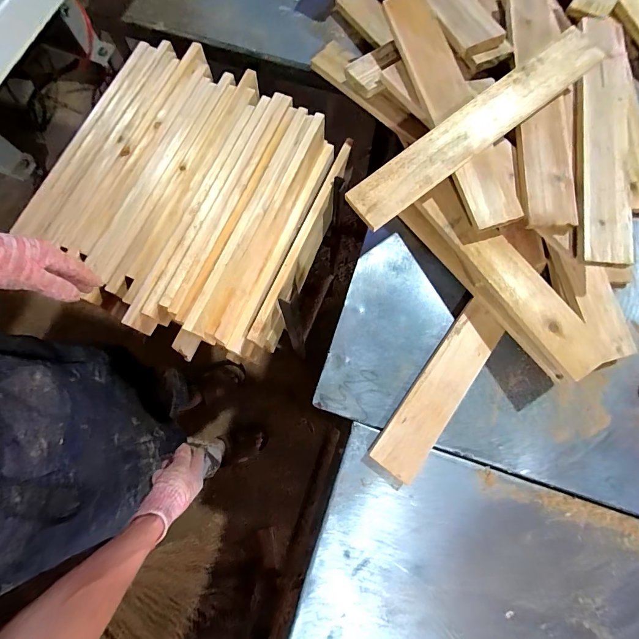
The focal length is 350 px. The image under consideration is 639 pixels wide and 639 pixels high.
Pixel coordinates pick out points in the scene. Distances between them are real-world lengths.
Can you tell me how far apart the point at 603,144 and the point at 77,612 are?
0.981 m

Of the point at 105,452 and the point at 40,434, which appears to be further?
the point at 105,452

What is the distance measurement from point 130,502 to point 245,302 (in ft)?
1.288

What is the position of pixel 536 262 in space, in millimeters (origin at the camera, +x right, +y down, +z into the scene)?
(409, -108, 653)

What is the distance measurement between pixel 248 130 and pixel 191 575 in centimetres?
126.7

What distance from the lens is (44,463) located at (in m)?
0.417

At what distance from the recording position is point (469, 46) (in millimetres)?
641

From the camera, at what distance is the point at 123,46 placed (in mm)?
863

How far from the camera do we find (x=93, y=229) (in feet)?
2.033

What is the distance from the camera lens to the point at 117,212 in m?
0.628

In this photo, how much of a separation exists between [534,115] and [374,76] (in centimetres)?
29.7

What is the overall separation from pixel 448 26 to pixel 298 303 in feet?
3.159

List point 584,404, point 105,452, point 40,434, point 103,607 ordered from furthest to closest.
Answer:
point 584,404 → point 105,452 → point 40,434 → point 103,607

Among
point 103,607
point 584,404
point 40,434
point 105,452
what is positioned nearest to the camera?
point 103,607

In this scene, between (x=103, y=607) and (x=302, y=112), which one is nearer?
(x=103, y=607)

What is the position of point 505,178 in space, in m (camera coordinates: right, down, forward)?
(0.330, -0.250, 0.615)

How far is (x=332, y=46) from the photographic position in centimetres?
74.5

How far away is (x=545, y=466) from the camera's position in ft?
1.942

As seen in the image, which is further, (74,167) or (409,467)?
(74,167)

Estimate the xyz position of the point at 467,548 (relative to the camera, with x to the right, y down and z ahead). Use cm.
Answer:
(24.2, 37.6, 56.8)

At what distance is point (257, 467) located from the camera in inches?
48.75

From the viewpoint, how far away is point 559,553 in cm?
56.6

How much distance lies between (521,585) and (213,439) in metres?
0.921
